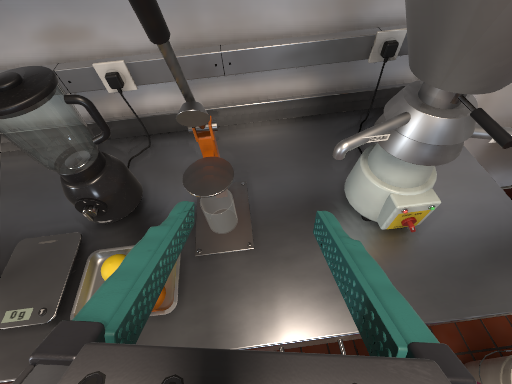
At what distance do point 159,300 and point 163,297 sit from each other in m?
0.012

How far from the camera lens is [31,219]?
2.345ft

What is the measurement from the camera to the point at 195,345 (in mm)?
507

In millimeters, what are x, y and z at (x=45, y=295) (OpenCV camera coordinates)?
(-483, 237, 567)

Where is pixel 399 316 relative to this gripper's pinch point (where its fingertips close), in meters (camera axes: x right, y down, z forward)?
(0.048, 0.024, -0.085)

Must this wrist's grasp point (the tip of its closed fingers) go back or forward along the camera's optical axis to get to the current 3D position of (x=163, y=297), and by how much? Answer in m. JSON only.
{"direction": "forward", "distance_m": 0.389}

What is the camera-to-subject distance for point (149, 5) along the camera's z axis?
0.243m

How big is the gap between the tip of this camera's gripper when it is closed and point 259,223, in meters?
0.502

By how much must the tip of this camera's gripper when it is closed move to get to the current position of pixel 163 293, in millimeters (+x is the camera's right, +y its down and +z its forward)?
(-208, 212, 391)

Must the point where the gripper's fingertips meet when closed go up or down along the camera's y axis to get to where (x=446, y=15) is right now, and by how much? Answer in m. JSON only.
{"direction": "up", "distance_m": 0.222}

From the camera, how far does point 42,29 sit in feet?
2.112

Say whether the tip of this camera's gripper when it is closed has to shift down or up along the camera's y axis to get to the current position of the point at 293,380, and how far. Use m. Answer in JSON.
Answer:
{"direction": "down", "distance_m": 0.022}

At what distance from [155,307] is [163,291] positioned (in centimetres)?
3.5

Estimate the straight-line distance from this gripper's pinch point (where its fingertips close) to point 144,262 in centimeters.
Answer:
8.3

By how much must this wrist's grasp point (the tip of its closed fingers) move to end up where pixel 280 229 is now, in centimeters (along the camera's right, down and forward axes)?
(6.5, 8.2, 48.4)

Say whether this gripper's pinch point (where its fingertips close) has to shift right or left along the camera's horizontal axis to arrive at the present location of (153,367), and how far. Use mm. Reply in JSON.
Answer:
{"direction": "left", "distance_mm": 21}

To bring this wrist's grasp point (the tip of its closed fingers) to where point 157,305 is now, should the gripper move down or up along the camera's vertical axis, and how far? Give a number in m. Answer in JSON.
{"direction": "down", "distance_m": 0.233}

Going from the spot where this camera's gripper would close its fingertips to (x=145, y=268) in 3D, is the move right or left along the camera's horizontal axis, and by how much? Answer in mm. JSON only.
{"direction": "left", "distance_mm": 42}

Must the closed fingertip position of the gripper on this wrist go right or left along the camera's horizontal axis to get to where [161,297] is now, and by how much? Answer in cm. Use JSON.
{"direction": "left", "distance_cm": 21.0}
